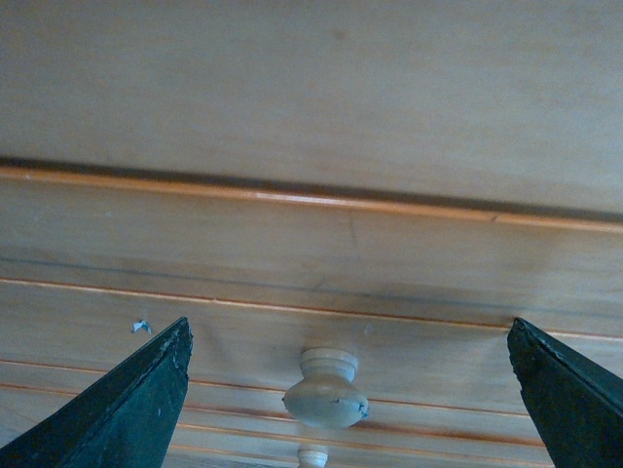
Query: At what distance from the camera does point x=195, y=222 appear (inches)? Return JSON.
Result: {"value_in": 3.1}
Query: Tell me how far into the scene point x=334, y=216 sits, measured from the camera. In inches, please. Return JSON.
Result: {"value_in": 2.9}
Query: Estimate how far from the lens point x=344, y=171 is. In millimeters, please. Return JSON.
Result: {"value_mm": 65}
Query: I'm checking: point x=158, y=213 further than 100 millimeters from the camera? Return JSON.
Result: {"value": false}
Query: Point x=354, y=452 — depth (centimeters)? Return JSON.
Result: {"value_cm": 22.4}
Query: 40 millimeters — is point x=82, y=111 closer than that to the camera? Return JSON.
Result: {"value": false}
